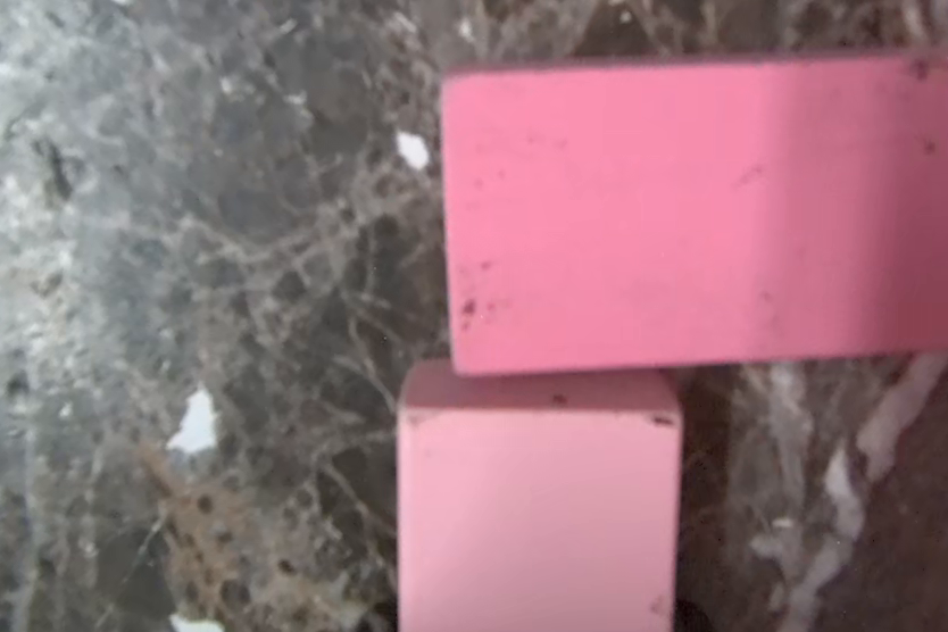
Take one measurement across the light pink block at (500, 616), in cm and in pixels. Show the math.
True size ~ 3.0 cm
Endpoints: (396, 612), (675, 623)
Apparent size = sqrt((675 - 396)**2 + (623 - 612)**2) = 279 px
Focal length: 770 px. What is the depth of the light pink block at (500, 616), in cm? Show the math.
Distance from the camera = focal length * true size / apparent size = 770 * 3.0 / 279 = 8.3 cm
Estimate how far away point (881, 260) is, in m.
0.077
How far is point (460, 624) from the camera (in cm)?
8.1
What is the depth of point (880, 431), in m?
0.097
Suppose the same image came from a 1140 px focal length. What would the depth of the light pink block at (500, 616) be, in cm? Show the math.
Distance from the camera = focal length * true size / apparent size = 1140 * 3.0 / 279 = 12.3 cm
